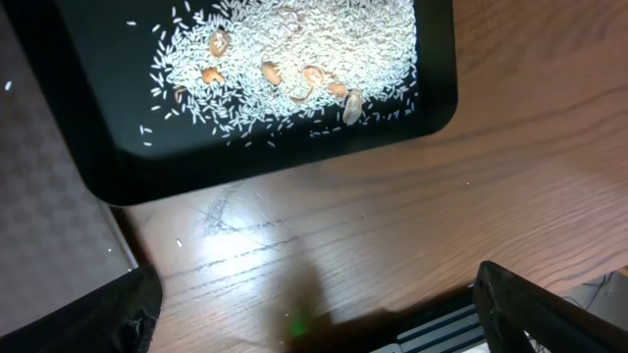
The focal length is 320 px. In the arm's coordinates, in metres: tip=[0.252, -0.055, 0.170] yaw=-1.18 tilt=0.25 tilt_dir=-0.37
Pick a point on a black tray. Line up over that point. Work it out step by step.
Black tray: pixel (96, 87)
Spot straight below the gripper: (276, 170)
Gap right in the picture ≈ -0.129 m
Gap up in the picture ≈ 0.061 m
Picture right, in the arm's axes = (cos(yaw), sin(yaw)) = (cos(-1.18), sin(-1.18)) = (0.381, -0.925)
Picture up, in the arm's axes = (-sin(yaw), cos(yaw)) = (0.925, 0.381)
Move = gap right × picture right + gap up × picture up = -0.129 × (0.381, -0.925) + 0.061 × (0.925, 0.381) = (0.007, 0.143) m
New position = tip + move = (0.252, -0.055) + (0.007, 0.143) = (0.259, 0.088) m
Distance to move = √(0.007² + 0.143²) = 0.143 m
Already lined up (within 0.02 m)? 0.143 ≥ 0.02, so no
